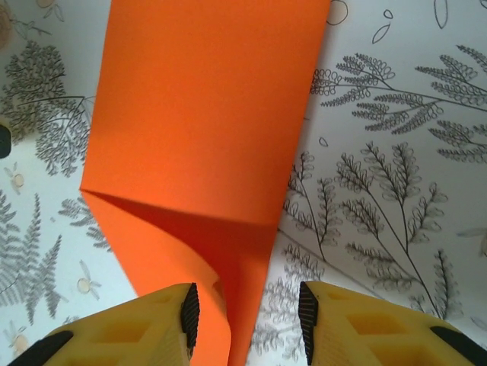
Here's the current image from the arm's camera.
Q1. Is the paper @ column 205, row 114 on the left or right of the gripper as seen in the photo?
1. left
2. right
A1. 1

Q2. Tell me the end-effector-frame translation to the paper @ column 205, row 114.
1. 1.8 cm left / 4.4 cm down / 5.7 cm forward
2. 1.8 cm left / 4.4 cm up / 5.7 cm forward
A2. 2

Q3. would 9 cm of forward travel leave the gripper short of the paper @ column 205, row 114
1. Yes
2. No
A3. 2

